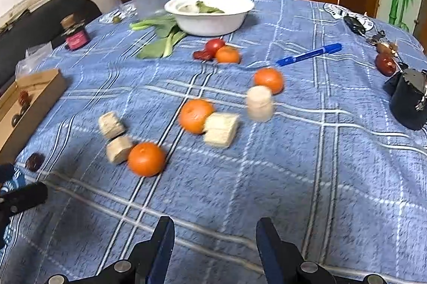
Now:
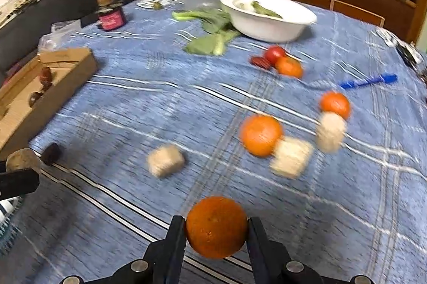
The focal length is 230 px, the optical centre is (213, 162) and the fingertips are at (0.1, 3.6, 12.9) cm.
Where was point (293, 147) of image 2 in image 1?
[220, 119]
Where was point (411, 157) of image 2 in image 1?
[352, 114]
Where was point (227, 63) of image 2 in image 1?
[173, 62]
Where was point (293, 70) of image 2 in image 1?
[230, 57]
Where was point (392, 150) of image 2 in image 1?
[329, 110]
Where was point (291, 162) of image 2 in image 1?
[219, 133]
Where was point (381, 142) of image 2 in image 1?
[317, 105]
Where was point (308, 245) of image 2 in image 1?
[242, 202]
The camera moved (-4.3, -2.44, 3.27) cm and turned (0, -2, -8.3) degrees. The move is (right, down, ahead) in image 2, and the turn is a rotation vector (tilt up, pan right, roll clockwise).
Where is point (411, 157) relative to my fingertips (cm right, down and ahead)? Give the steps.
In image 1: (352, 114)
Lens distortion: too large to triangulate
Estimated depth ≈ 16.8 cm
Right of the camera ≈ 20.0 cm
Down from the camera ≈ -0.5 cm
From the fingertips = (right, down, depth) − fingertips = (20.0, -0.5, 16.8) − (0.1, 3.6, 12.9) = (19.9, -4.1, 3.9) cm
If I closed now, would that point be between the fingertips? no
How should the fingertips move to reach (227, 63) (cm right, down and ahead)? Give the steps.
In image 1: (173, 62)
Lens distortion: too large to triangulate
Estimated depth ≈ 26.2 cm
Right of the camera ≈ 1.7 cm
Down from the camera ≈ -12.2 cm
From the fingertips = (right, down, depth) − fingertips = (1.7, -12.2, 26.2) − (0.1, 3.6, 12.9) = (1.6, -15.8, 13.3) cm
If I closed now, would that point be between the fingertips? no
